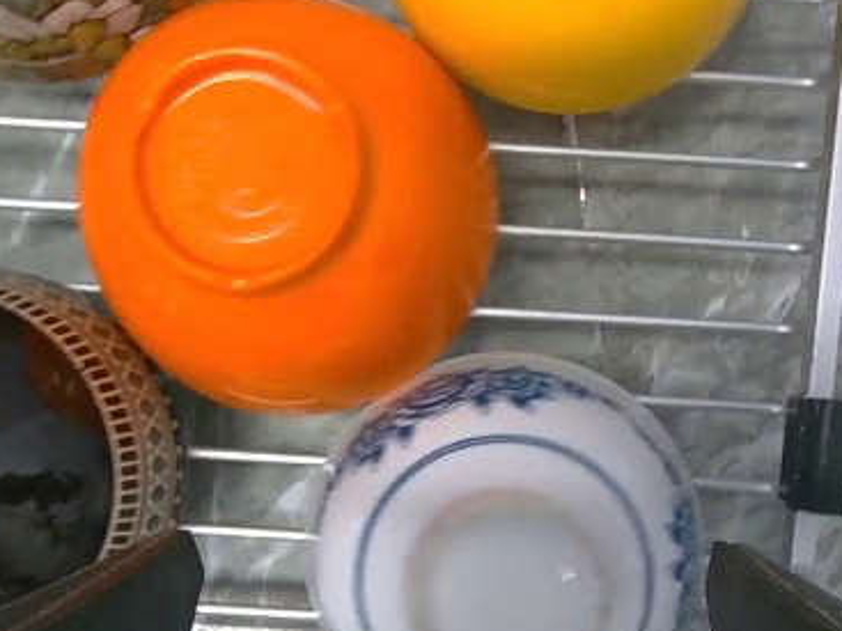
Operator: Please say which is farther from the gripper's fingertips: the orange bowl @ 292,187 or the white-blue bowl @ 505,577.
Robot: the orange bowl
Operator: Determine which of the yellow bowl @ 567,3 and the rack @ 742,152 is farther from the gripper's fingertips and name it.
Robot: the rack
